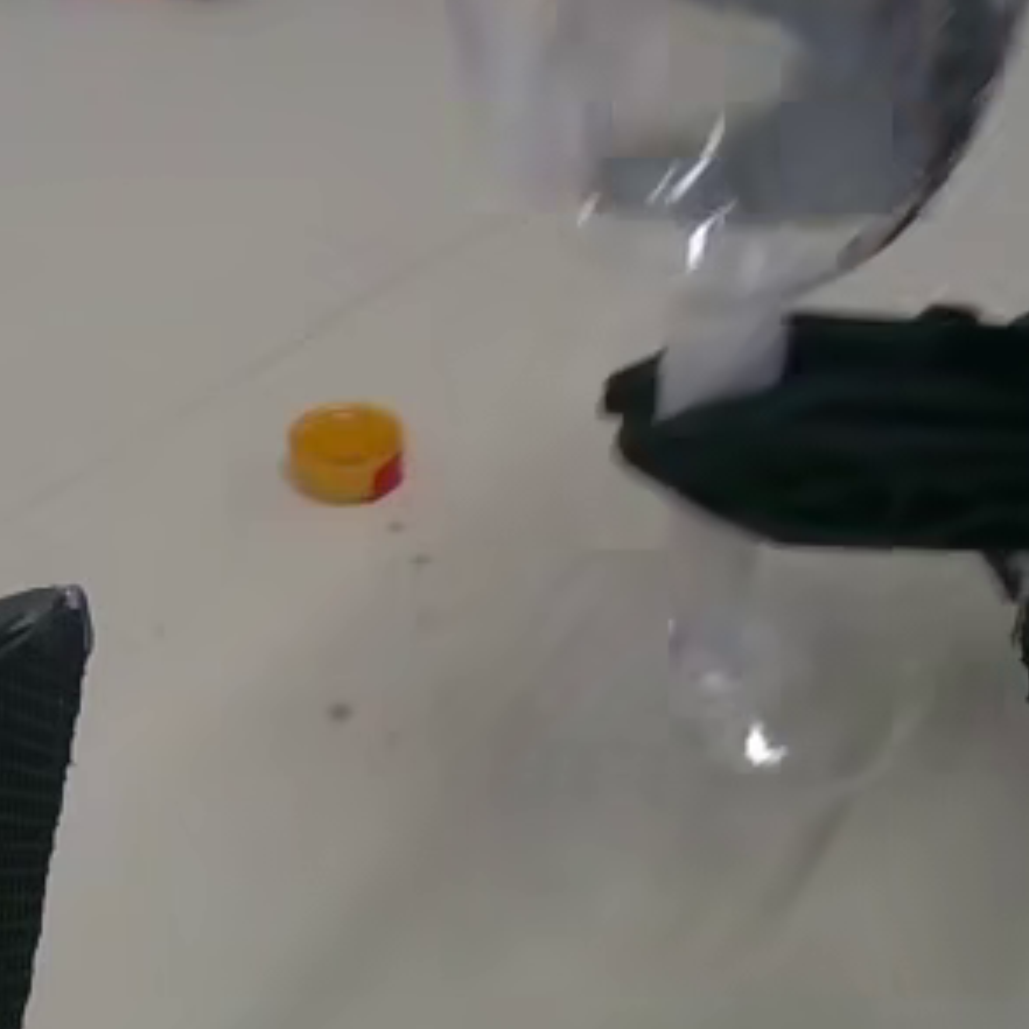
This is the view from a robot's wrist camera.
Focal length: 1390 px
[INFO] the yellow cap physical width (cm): 2.9
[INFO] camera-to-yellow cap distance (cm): 35.3
